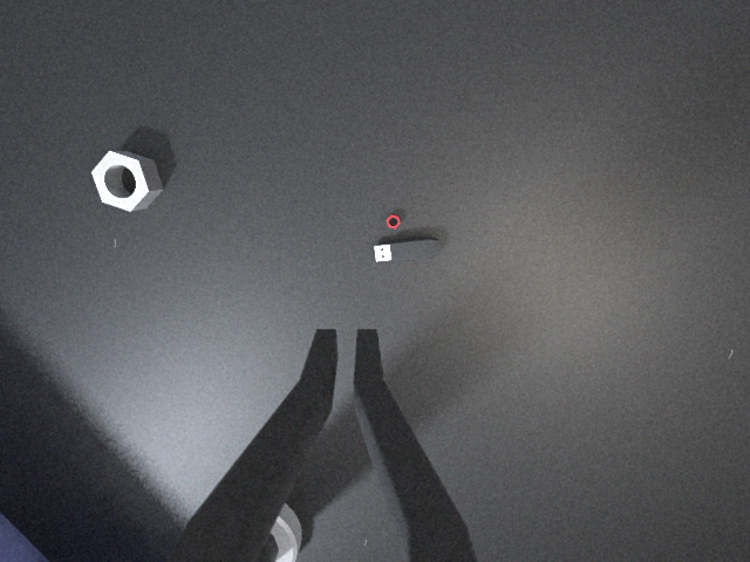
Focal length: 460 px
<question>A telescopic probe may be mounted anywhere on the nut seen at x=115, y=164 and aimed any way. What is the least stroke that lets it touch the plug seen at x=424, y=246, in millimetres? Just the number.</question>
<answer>169</answer>
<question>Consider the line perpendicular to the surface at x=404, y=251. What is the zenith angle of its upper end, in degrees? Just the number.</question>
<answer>0</answer>
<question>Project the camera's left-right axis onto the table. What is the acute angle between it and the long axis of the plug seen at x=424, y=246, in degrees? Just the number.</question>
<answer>7</answer>
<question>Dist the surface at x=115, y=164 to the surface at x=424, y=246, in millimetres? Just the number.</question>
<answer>233</answer>
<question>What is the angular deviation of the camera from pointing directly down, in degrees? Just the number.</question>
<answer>16</answer>
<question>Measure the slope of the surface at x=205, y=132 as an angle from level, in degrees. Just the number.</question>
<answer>0</answer>
